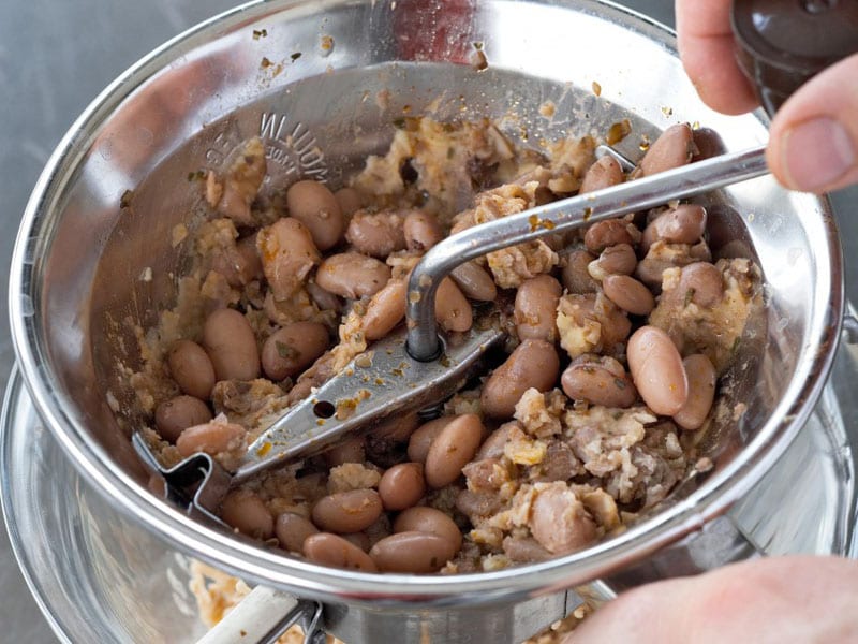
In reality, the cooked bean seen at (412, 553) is 8 mm wide.
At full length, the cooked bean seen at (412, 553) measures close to 18 mm.
